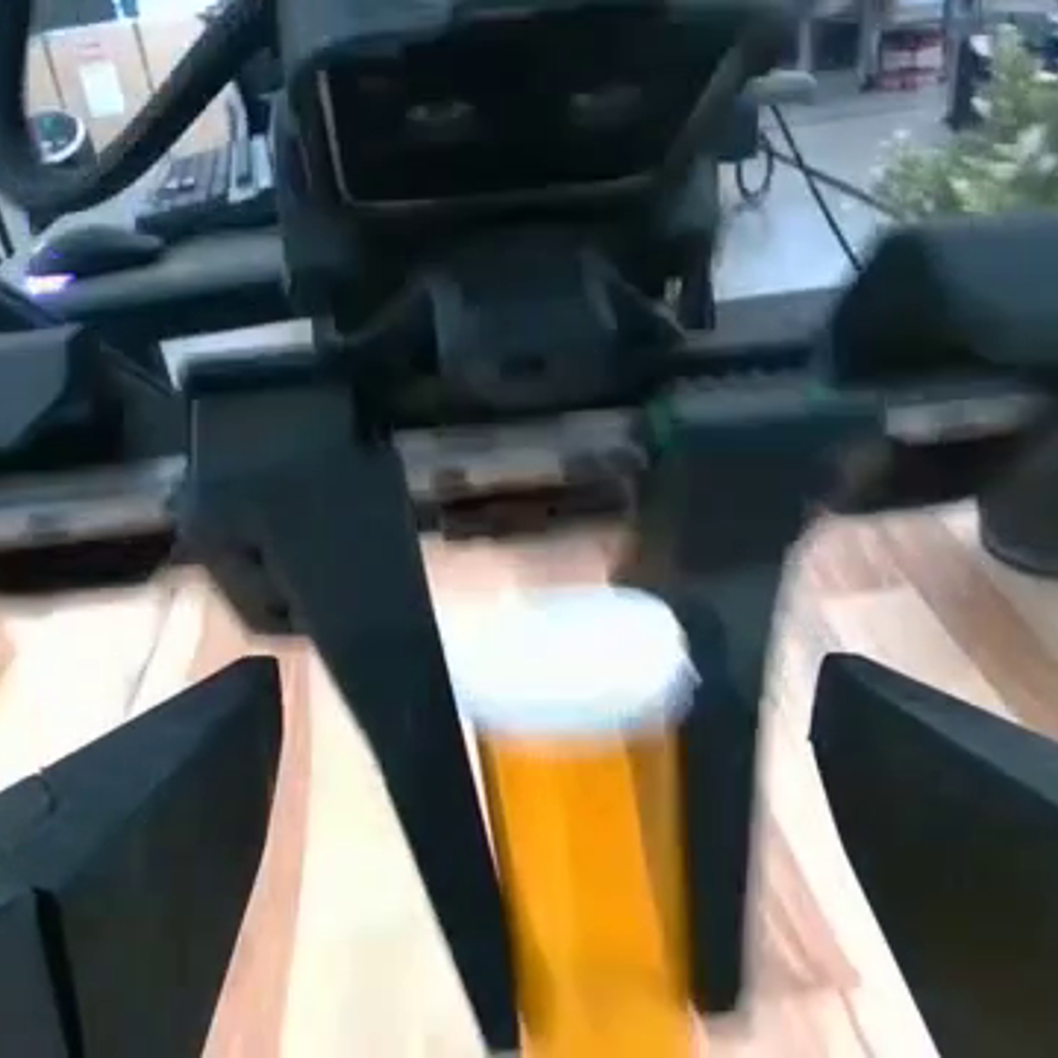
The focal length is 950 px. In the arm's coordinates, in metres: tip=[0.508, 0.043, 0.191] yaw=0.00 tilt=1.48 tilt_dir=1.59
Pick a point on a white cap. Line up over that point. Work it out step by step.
White cap: pixel (574, 659)
Spot straight below the gripper: (558, 692)
Gap right in the image ≈ 0.002 m
Gap up in the image ≈ 0.000 m
Image right, in the arm's axes = (cos(yaw), sin(yaw)) = (cos(0.00), sin(0.00)) = (1.000, 0.000)
Image up, in the arm's axes = (-sin(yaw), cos(yaw)) = (0.000, 1.000)
Move = gap right · image right + gap up · image up = 0.002 · (1.000, 0.000) + 0.000 · (0.000, 1.000) = (0.002, 0.000) m
Target = tip + move = (0.508, 0.043) + (0.002, 0.000) = (0.510, 0.043) m
Length of the move = √(0.002² + 0.000²) = 0.002 m
Lined up before moving (within 0.02 m)? 0.002 < 0.02, so yes
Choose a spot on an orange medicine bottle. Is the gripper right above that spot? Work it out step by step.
Orange medicine bottle: pixel (586, 839)
Spot straight below the gripper: (558, 692)
Gap right in the image ≈ 0.000 m
Gap up in the image ≈ -0.010 m
Image right, in the arm's axes = (cos(yaw), sin(yaw)) = (cos(0.00), sin(0.00)) = (1.000, 0.000)
Image up, in the arm's axes = (-sin(yaw), cos(yaw)) = (0.000, 1.000)
Move = gap right · image right + gap up · image up = 0.000 · (1.000, 0.000) + (-0.010) · (0.000, 1.000) = (0.000, -0.010) m
Target = tip + move = (0.508, 0.043) + (0.000, -0.010) = (0.508, 0.033) m
Length of the move = √(0.000² + (-0.010)²) = 0.010 m
Lined up (within 0.02 m)? 0.010 < 0.02, so yes
